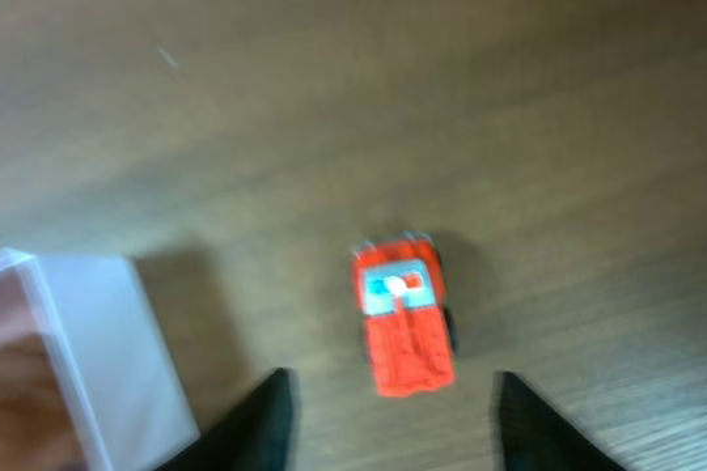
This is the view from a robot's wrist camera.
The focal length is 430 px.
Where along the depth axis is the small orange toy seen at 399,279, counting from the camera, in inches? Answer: About 9.6 in
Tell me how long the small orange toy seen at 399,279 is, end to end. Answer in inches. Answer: About 3.7 in
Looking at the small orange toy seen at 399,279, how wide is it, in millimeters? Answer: About 47 mm
